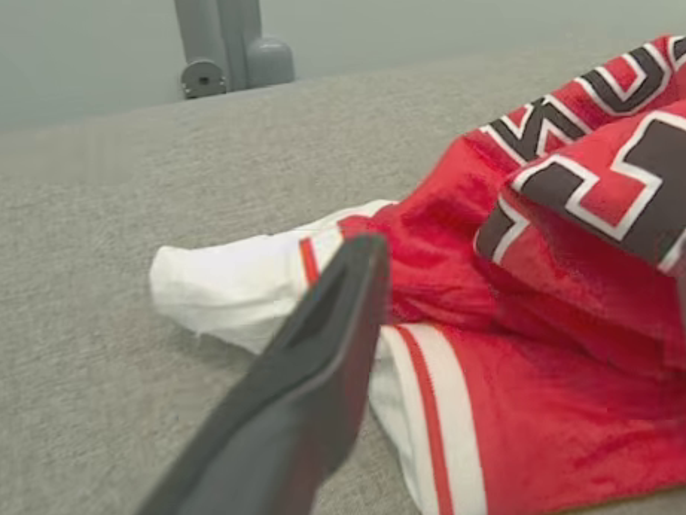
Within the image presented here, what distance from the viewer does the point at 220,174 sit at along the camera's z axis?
12.61 inches

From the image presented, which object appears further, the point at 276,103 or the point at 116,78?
the point at 116,78

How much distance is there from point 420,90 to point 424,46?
0.376 m

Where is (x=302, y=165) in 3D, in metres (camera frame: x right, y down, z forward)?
(-0.016, -0.040, 0.322)

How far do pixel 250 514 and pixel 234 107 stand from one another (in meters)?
0.323

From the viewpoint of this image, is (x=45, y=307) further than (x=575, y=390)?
Yes

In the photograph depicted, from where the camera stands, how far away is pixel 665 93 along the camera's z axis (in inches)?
7.46

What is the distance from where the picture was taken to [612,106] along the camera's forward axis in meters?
0.204

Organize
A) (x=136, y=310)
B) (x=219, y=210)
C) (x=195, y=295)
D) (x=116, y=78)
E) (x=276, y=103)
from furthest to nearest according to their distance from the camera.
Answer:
(x=116, y=78)
(x=276, y=103)
(x=219, y=210)
(x=136, y=310)
(x=195, y=295)

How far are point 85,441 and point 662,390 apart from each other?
0.539ft

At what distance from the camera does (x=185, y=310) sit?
0.226 m

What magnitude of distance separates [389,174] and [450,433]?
0.147 metres

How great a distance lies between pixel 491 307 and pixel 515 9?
610 mm

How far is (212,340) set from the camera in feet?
0.812

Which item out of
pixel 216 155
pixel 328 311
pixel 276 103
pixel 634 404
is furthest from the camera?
pixel 276 103

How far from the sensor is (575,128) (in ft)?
0.687

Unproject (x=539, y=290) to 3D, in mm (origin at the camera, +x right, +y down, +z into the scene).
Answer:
(53, 9, 190)

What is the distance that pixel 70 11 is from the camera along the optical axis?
607 millimetres

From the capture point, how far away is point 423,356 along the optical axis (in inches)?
7.75

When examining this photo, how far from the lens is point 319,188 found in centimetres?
30.6

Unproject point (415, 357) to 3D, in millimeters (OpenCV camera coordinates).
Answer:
(20, 27, 196)

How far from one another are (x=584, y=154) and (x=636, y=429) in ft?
0.270

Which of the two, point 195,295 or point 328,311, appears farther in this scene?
point 195,295
